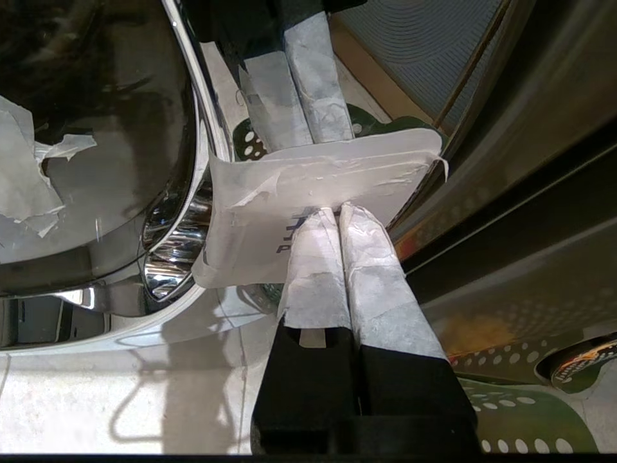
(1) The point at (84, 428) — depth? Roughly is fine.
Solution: It's roughly 0.59 m from the lens.
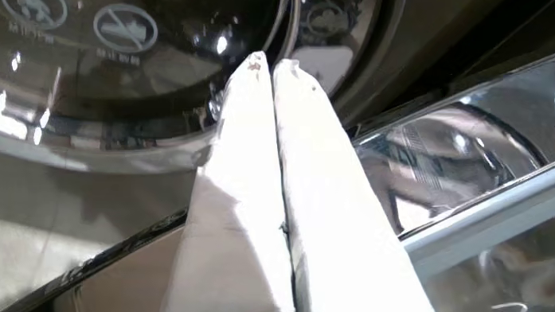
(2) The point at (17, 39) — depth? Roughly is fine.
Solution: It's roughly 0.49 m from the lens.
